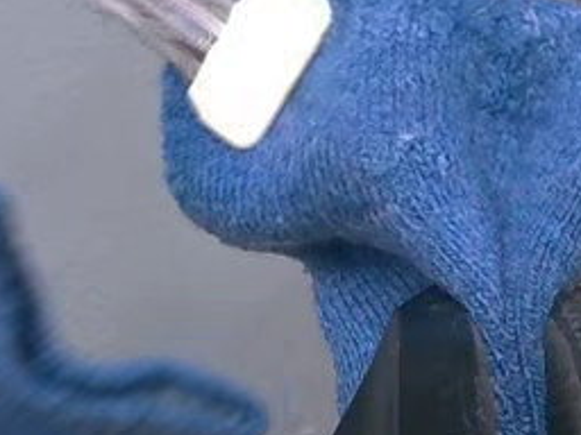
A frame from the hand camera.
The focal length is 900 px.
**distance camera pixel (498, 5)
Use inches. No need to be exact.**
Close to 4 inches.

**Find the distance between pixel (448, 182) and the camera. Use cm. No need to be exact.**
It's about 9 centimeters away.

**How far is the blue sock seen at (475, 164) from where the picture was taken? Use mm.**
Approximately 96 millimeters.

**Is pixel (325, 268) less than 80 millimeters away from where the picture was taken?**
no

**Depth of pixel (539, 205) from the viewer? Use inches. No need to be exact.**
Maybe 4 inches.

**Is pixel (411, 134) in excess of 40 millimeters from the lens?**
yes

